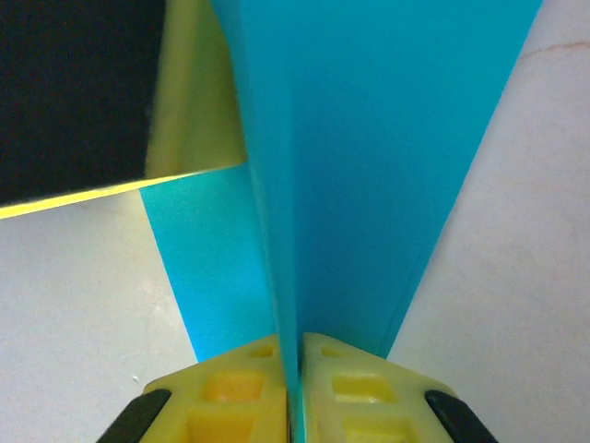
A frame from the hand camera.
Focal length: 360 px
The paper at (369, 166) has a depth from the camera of 8.8 cm.
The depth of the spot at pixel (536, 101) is 8.4 cm.
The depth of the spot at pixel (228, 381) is 7.2 cm.
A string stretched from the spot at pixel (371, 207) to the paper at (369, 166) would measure 1.0 cm.
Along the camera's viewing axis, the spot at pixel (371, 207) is 8.9 cm out.
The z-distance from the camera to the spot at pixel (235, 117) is 7.2 cm.
